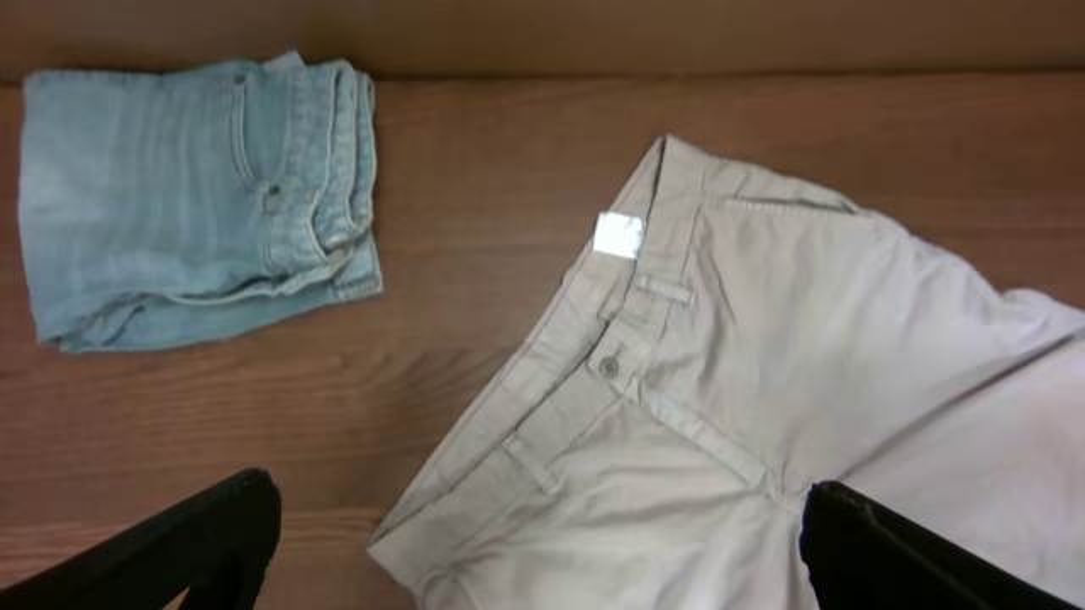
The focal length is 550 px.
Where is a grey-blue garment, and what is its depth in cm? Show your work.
Pixel: (200, 168)
Opposite edges: (19, 214), (369, 195)
Apparent size = √((369 - 19)² + (214 - 195)²) = 351 px
Physical size ≈ 27.0 cm
Depth = focal length × physical size / apparent size = 550 × 27.0 / 351 = 42.3 cm
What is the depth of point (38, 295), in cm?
40.0
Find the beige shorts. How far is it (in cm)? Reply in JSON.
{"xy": [773, 358], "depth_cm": 48.3}
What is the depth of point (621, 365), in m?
0.474
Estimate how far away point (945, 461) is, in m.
0.474
